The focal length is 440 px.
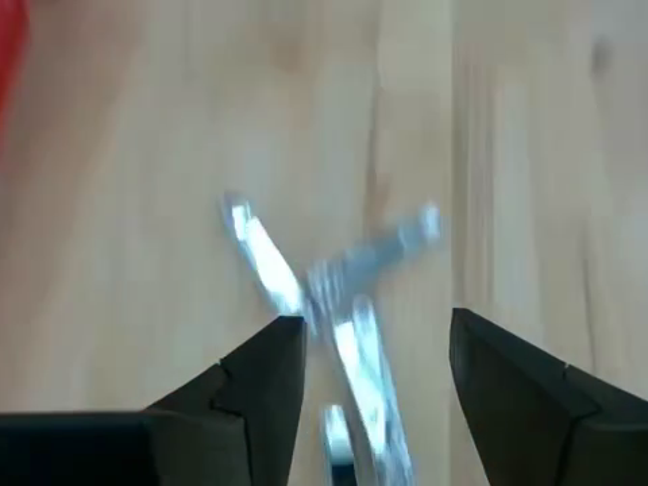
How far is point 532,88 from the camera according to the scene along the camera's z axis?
277 millimetres

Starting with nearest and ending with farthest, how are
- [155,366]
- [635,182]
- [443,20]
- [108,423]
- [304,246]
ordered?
1. [108,423]
2. [155,366]
3. [304,246]
4. [635,182]
5. [443,20]

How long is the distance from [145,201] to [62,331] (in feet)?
0.237

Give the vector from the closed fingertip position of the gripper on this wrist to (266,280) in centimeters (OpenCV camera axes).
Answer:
(-4.1, -0.2, 10.4)

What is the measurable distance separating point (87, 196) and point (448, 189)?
193 mm

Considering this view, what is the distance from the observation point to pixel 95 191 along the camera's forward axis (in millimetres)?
226

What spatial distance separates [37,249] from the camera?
0.214 meters

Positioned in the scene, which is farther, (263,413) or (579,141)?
(579,141)

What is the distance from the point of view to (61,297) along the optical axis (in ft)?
0.679

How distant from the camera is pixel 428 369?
0.206 metres

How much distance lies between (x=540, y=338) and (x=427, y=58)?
0.182 meters

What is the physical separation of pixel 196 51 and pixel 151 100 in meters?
0.042

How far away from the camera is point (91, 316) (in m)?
0.205

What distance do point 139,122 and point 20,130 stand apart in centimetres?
6.0

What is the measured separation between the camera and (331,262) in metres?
0.225

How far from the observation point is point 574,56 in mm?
290

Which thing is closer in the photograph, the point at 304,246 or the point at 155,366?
the point at 155,366

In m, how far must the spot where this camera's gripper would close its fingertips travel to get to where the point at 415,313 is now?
0.114

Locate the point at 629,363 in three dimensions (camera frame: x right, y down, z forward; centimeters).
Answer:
(15.3, 6.0, 21.2)

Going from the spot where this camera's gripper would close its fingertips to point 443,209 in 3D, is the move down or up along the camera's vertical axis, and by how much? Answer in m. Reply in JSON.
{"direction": "up", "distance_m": 0.039}

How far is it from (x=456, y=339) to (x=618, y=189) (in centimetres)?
22.0

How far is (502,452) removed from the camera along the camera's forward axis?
77mm

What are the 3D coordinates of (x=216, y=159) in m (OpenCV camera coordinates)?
(-0.058, -0.045, 0.238)

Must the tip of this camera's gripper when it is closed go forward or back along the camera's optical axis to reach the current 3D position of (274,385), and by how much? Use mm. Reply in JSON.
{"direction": "back", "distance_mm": 37}

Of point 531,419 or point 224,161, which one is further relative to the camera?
point 224,161

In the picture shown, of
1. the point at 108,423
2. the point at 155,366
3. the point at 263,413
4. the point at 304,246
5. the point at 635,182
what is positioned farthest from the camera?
the point at 635,182

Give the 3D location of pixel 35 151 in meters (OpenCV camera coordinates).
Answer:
(-0.150, -0.047, 0.231)
